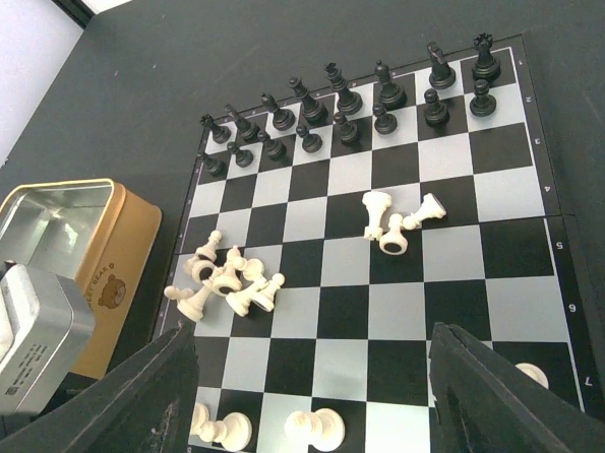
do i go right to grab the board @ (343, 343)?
yep
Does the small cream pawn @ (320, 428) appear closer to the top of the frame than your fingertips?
Nope.
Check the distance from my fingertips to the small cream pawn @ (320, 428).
I'd put it at 4.4 in.
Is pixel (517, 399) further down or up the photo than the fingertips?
Pixel (517, 399) is further down in the photo.
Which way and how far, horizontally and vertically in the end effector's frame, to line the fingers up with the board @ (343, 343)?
Shift 0.7 in to the right and 3.7 in down.
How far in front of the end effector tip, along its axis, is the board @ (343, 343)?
3.9 in along the approach axis.
